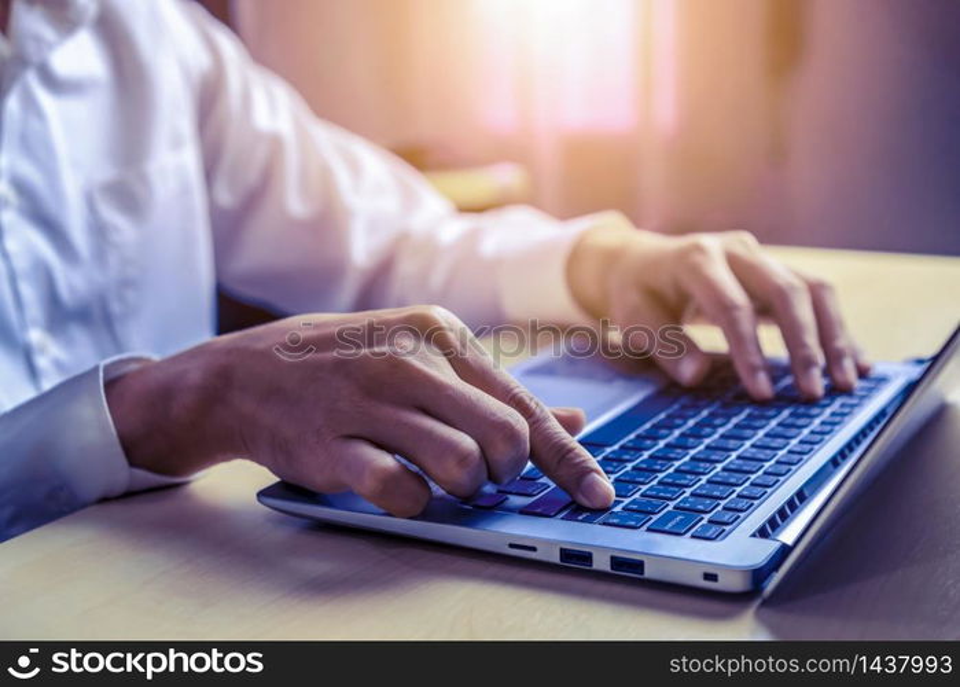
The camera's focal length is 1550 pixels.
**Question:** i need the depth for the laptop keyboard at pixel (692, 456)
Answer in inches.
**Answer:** 31.8 inches

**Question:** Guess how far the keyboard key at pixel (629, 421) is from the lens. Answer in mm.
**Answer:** 876 millimeters

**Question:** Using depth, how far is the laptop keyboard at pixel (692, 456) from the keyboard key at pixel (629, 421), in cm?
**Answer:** 7.5 centimeters

